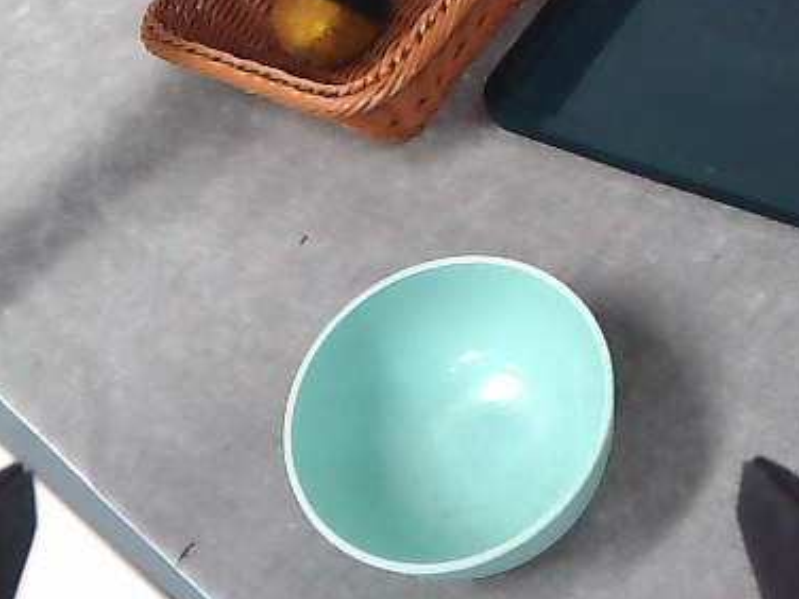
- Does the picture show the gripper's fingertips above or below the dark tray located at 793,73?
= below
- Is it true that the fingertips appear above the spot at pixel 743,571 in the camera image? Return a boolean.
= true
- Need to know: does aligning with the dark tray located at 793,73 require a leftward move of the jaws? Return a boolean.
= false
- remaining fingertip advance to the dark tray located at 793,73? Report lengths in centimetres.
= 31.2
